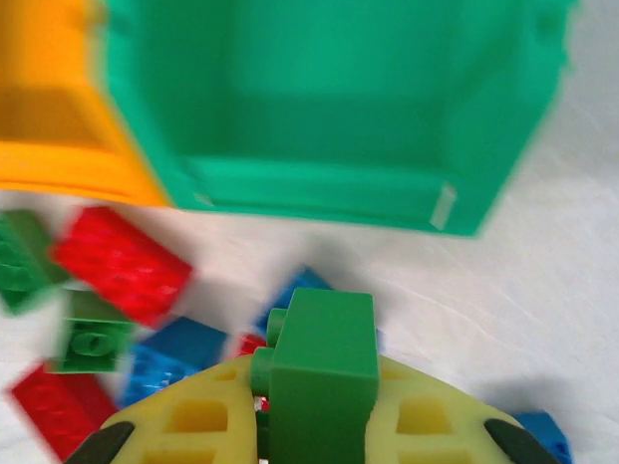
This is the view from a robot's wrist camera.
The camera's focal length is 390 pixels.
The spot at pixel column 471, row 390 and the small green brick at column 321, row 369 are 14.4cm apart.
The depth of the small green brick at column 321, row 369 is 6.7cm.
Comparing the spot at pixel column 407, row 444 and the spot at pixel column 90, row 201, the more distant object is the spot at pixel column 90, row 201.
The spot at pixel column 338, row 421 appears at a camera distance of 6.9cm.
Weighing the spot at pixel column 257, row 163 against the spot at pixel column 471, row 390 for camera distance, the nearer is the spot at pixel column 257, row 163.
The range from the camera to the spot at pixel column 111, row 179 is 15.9cm.
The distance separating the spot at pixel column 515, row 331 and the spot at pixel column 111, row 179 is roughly 18.6cm.
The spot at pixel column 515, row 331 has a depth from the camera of 17.4cm.
